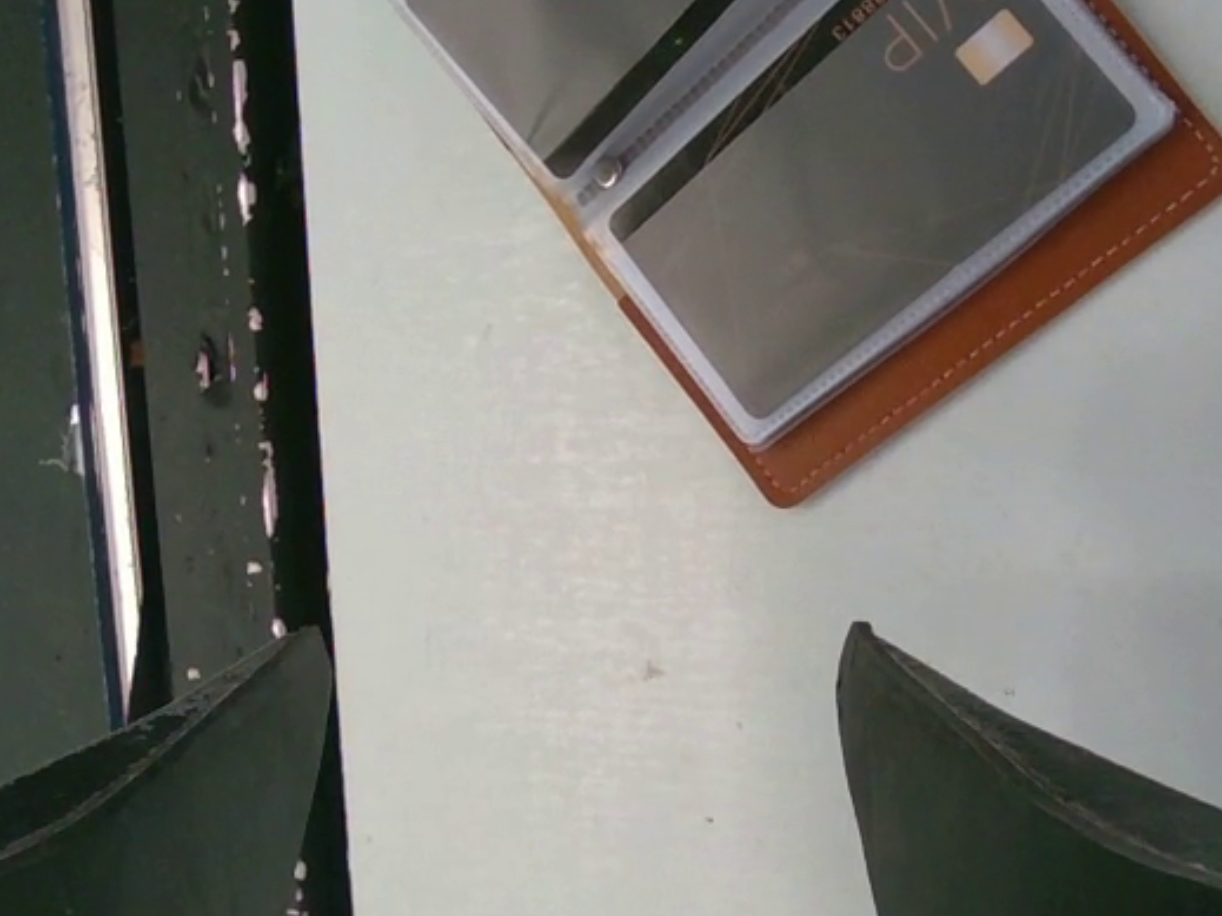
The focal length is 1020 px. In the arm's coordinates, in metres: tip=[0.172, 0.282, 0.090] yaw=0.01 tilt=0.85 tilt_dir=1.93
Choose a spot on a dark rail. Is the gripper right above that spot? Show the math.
Dark rail: at (184, 328)
Spot straight below the gripper: (715, 577)
Offset right in the image ≈ -0.143 m
Offset up in the image ≈ 0.058 m
Image right, in the arm's axes = (cos(yaw), sin(yaw)) = (cos(0.01), sin(0.01)) = (1.000, 0.010)
Image up, in the arm's axes = (-sin(yaw), cos(yaw)) = (-0.010, 1.000)
Move = offset right × image right + offset up × image up = -0.143 × (1.000, 0.010) + 0.058 × (-0.010, 1.000) = (-0.144, 0.057) m
Target = tip + move = (0.172, 0.282) + (-0.144, 0.057) = (0.028, 0.339) m
Length of the move = √((-0.144)² + 0.057²) = 0.155 m
Lined up (within 0.02 m)? 0.155 ≥ 0.02, so no
